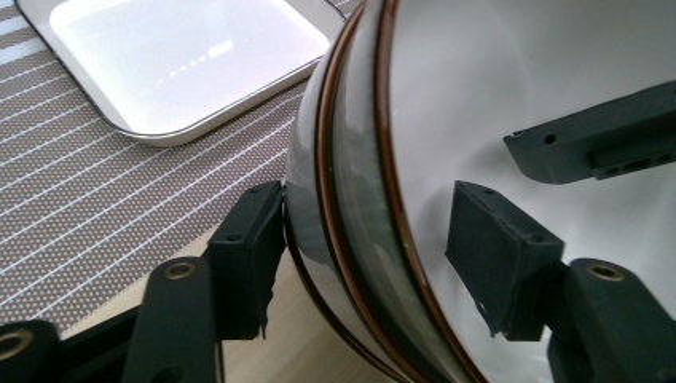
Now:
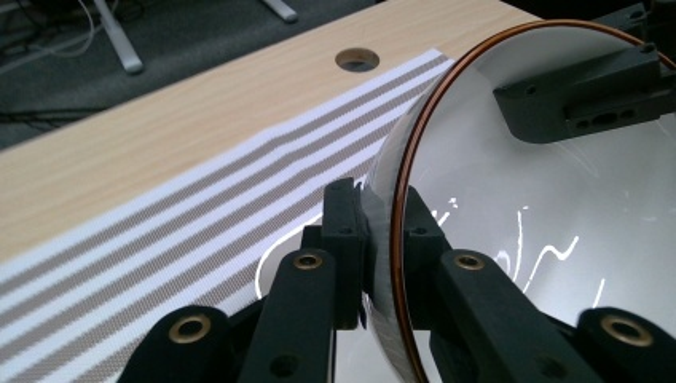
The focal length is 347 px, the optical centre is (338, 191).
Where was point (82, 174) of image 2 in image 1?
out of view
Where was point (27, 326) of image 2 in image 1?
out of view
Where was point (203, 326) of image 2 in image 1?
on the gripper
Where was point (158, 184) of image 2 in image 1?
out of view
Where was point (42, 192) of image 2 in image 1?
out of view
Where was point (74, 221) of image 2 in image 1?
out of view
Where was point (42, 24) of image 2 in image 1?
out of view
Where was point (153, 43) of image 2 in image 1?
out of view
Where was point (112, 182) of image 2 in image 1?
out of view
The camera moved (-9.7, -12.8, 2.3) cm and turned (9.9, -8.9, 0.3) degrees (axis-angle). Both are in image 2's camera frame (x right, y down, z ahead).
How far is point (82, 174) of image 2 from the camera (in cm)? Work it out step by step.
Same point in image 1: out of view, so can't triangulate
Estimated depth ≈ 29.0 cm
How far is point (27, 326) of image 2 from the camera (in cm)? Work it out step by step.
Same point in image 1: out of view, so can't triangulate
Estimated depth ≈ 21.4 cm
